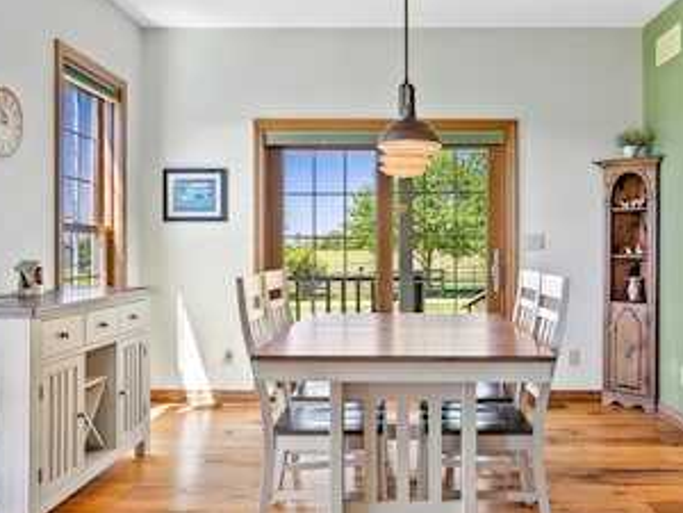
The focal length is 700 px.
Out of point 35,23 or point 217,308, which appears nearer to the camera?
point 35,23

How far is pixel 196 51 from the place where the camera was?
16.7 ft

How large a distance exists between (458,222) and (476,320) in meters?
1.77

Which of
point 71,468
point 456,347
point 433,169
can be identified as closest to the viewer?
point 456,347

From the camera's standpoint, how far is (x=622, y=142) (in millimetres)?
4663

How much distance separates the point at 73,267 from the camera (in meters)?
4.34

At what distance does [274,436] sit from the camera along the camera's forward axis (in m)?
2.80

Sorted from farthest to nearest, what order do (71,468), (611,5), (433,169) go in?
(433,169) > (611,5) > (71,468)

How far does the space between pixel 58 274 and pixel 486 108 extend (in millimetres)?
2971

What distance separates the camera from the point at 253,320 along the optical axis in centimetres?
304

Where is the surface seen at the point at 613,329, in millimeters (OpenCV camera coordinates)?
(1893, 502, 4751)

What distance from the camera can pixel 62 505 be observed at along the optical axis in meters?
3.26

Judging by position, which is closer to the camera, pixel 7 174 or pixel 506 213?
pixel 7 174

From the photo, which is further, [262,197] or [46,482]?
[262,197]

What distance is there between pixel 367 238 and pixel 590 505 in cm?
265

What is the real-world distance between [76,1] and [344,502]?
315cm

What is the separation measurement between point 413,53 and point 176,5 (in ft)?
5.34

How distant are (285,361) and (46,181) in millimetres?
1987

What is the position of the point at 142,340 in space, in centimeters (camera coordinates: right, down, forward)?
(-103, 44, 384)

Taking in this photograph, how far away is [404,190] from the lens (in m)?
5.12

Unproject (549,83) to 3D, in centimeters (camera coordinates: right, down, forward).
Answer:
(151, -125, 490)

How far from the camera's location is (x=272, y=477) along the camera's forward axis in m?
2.83

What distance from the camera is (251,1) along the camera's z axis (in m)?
4.46
